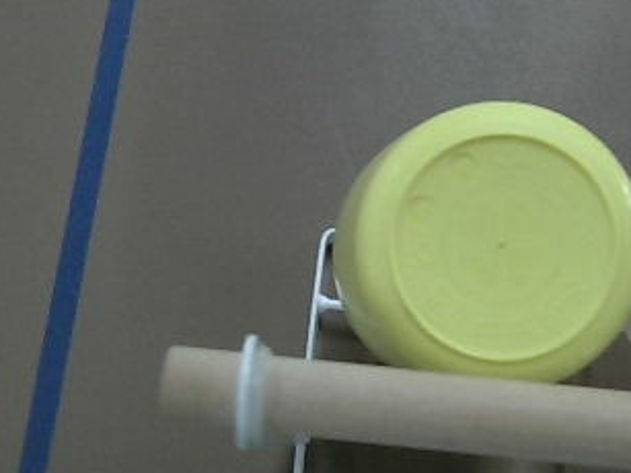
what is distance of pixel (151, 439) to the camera 336 millimetres.
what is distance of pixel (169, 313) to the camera 346 millimetres.
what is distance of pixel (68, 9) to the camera 374 millimetres.
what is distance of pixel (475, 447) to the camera 163 millimetres.
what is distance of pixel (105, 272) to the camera 351 millimetres.
